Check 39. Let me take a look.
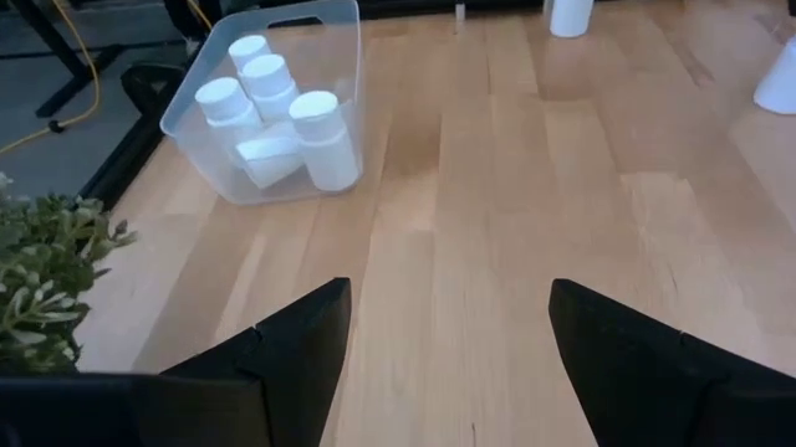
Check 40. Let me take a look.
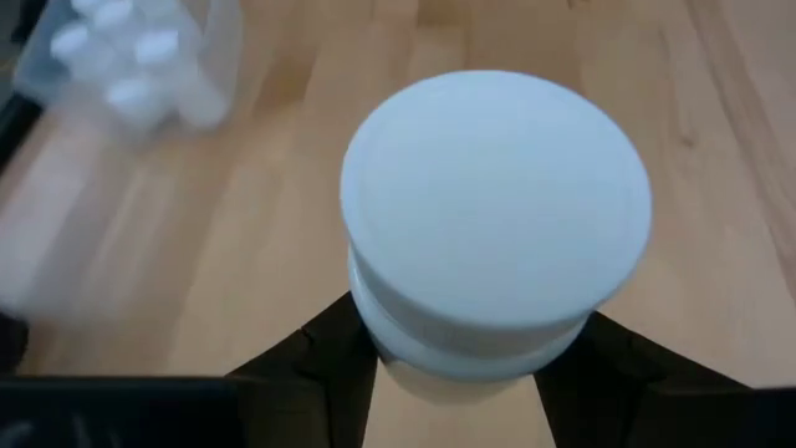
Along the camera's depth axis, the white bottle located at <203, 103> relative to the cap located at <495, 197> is farther.
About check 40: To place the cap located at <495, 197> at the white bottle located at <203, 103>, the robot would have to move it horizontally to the left in the image.
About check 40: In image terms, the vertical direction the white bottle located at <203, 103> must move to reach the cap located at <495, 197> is down.
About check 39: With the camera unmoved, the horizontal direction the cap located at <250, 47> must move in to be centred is right.
